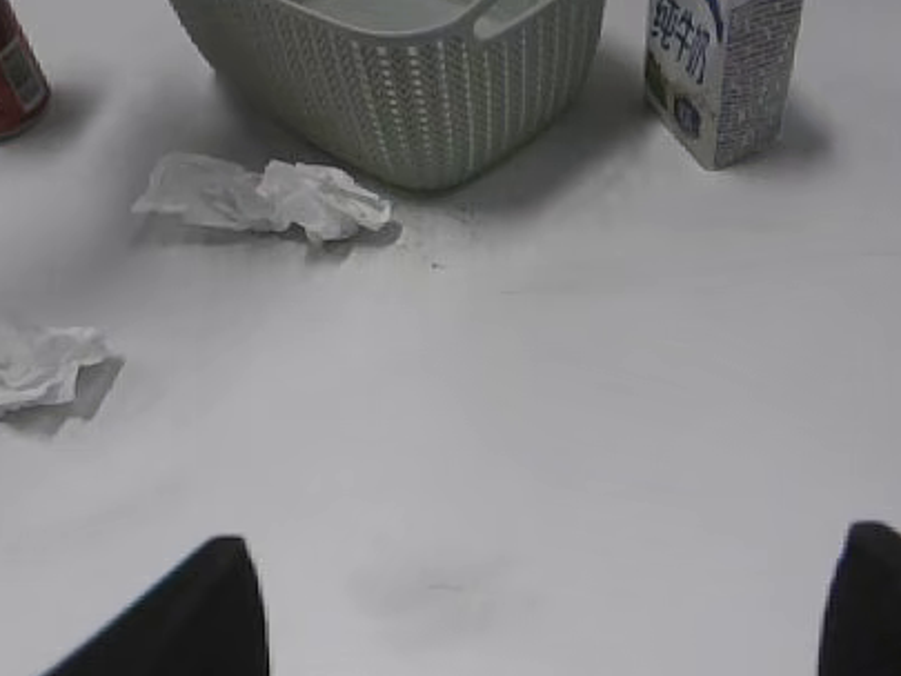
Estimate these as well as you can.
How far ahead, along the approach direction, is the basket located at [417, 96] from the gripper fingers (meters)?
0.344 meters
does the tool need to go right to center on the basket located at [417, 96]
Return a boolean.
false
